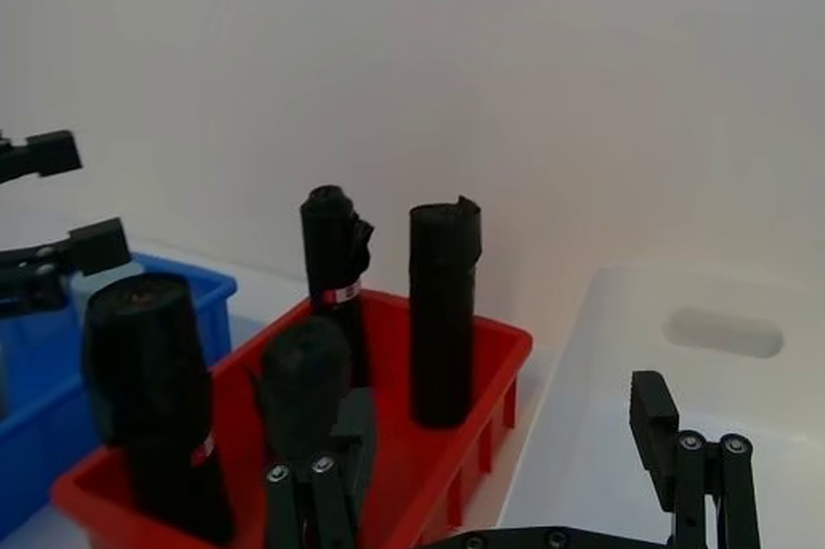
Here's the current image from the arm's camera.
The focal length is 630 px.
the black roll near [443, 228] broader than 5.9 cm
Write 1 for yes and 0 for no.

0

